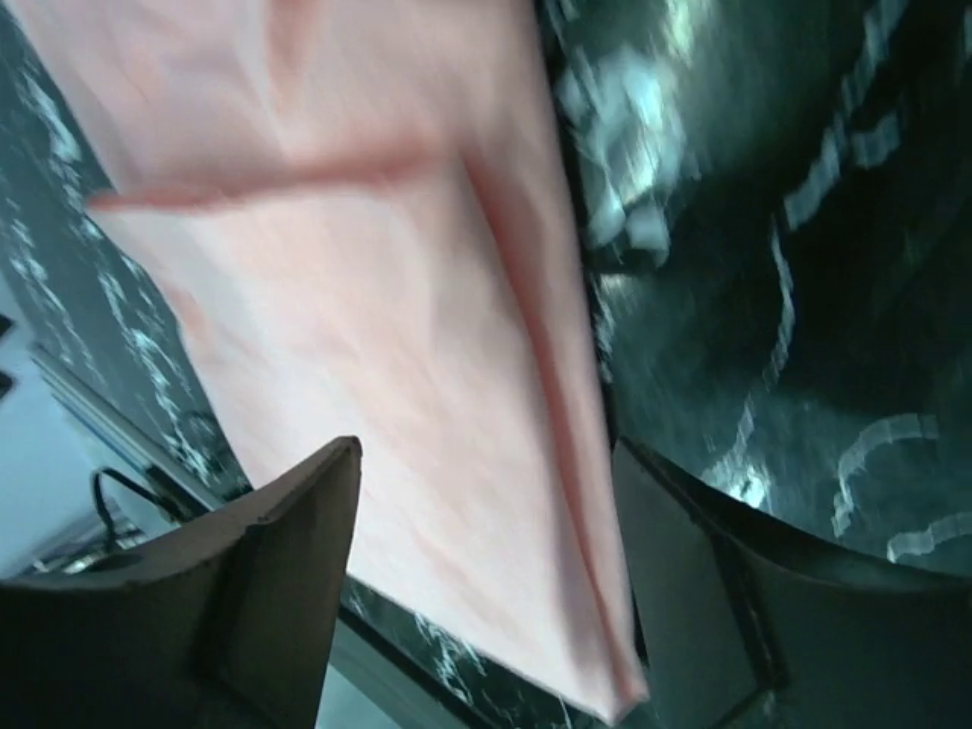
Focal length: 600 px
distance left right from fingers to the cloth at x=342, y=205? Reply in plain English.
Around 1.6 in left.
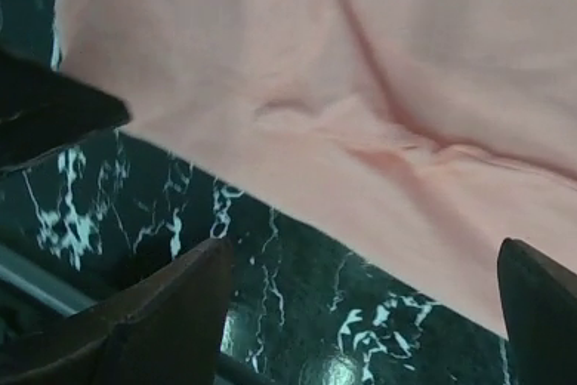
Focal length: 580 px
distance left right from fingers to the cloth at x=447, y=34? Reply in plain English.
Around 1.6 in right.
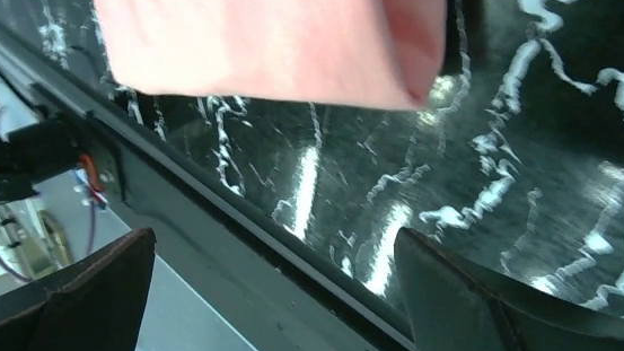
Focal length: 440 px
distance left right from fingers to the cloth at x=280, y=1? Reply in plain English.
Around 0.1 in right.
